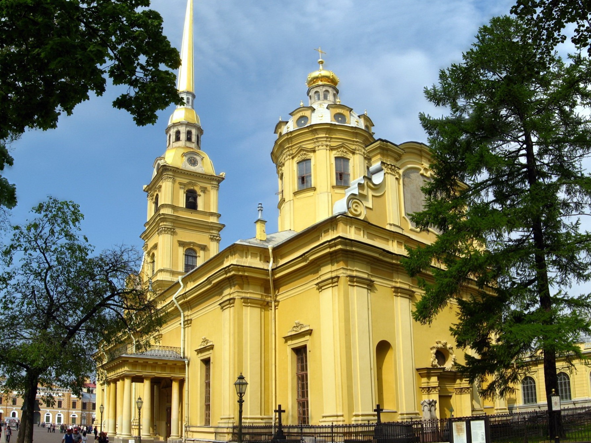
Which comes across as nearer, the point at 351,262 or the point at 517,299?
the point at 517,299

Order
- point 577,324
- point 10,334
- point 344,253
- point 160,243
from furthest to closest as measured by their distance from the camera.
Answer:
point 160,243
point 344,253
point 10,334
point 577,324

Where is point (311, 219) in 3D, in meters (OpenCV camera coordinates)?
(0.82, -0.09, 30.94)

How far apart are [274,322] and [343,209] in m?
6.18

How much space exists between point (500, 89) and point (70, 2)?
42.6 ft

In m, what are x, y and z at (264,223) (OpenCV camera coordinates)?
(-1.56, 0.08, 30.10)

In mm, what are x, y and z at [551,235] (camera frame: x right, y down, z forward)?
(7563, 422, 17373)

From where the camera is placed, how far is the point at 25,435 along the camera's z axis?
19.9m

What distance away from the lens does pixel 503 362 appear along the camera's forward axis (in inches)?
668

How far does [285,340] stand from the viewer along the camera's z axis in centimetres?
2603

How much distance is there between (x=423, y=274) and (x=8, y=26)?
21676mm

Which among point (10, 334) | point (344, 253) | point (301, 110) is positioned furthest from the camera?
point (301, 110)

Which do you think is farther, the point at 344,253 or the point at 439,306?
the point at 344,253

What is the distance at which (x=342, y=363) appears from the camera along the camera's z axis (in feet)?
73.3

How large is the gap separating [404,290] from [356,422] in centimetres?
646

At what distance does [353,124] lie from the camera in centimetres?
3309

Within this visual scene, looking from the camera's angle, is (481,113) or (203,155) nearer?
(481,113)

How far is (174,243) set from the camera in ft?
142

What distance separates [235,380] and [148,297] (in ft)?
25.6

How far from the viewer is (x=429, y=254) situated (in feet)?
61.3

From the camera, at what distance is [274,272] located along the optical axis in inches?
1072

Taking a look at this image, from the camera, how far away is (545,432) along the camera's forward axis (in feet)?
54.8

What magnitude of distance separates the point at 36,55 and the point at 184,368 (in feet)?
79.3
